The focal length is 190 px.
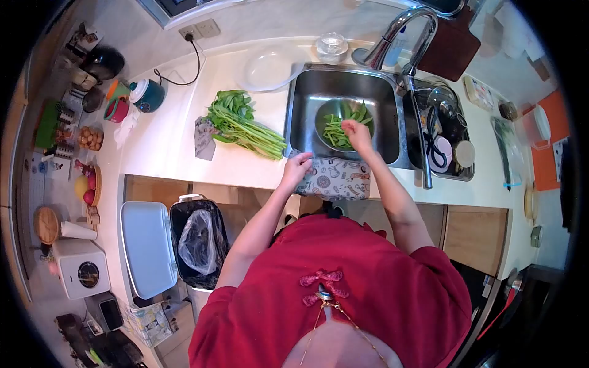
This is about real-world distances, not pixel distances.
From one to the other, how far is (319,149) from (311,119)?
138 millimetres

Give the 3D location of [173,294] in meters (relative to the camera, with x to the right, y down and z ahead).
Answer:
(-1.024, 0.970, 1.233)

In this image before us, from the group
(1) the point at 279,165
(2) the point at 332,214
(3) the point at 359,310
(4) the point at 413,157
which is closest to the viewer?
(3) the point at 359,310

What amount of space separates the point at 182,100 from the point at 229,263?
707 mm

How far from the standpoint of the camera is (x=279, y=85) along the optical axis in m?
0.595

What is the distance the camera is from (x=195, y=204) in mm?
673

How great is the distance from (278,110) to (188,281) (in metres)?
0.794

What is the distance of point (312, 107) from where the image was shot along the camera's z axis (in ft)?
2.529

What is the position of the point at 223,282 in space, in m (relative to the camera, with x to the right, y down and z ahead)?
(-0.119, 0.180, 0.299)

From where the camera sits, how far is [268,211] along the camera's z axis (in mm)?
423

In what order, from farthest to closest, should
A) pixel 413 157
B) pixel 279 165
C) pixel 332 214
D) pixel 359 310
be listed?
pixel 413 157
pixel 279 165
pixel 332 214
pixel 359 310

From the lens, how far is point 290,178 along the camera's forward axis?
467 millimetres

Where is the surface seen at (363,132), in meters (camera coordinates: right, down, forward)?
(0.191, -0.135, 0.442)

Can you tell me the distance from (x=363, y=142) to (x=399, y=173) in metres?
0.209

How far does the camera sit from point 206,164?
604 mm

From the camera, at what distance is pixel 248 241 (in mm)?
387

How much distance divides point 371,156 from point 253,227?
326mm

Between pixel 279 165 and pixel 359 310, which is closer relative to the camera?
pixel 359 310

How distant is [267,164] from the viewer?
1.882ft

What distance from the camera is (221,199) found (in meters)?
1.479

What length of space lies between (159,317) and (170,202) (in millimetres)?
853
